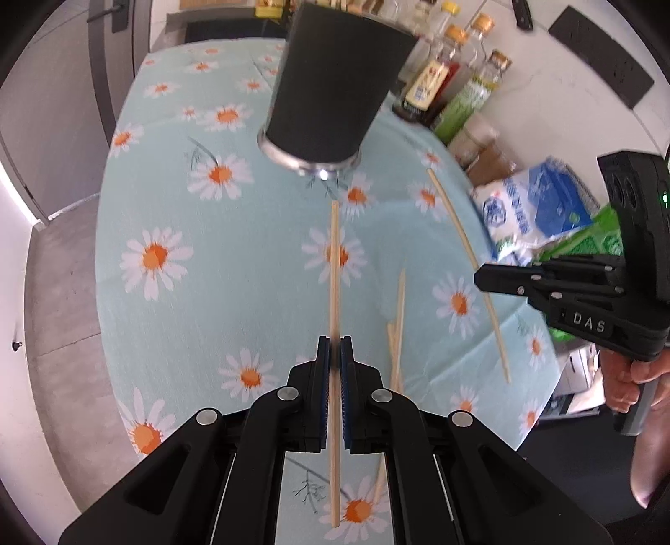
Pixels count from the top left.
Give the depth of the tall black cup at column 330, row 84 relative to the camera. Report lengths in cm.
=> The tall black cup at column 330, row 84 sits about 16.0 centimetres away.
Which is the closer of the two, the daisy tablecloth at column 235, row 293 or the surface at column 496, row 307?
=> The daisy tablecloth at column 235, row 293 is nearer the lens.
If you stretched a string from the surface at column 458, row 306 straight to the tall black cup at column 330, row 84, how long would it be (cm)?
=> The distance is about 23.2 centimetres.
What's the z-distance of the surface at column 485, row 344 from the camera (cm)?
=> That's 23.1 centimetres.
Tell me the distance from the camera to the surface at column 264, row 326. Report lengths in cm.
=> Close to 17.3 centimetres.
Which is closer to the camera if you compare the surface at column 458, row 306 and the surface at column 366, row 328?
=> I'd say the surface at column 366, row 328.
